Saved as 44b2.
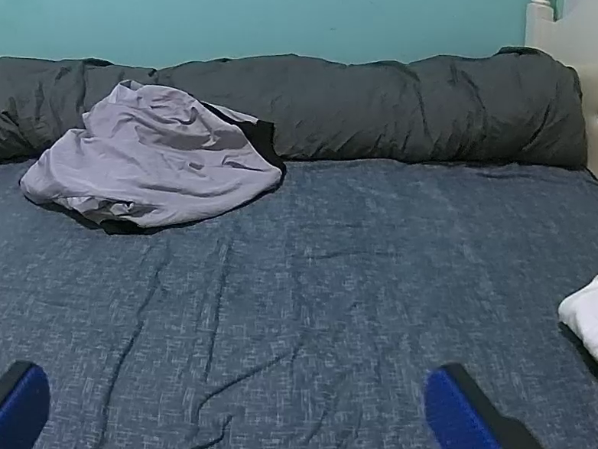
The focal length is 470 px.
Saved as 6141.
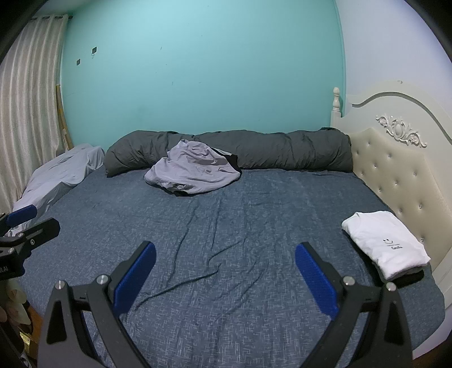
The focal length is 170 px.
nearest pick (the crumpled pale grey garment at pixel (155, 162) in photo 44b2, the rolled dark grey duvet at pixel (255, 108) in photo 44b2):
the crumpled pale grey garment
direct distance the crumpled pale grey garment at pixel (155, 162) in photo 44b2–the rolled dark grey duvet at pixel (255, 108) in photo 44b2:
29.0cm
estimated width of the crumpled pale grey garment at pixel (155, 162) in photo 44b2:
46.4cm
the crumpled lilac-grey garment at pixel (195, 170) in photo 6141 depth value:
86.1cm
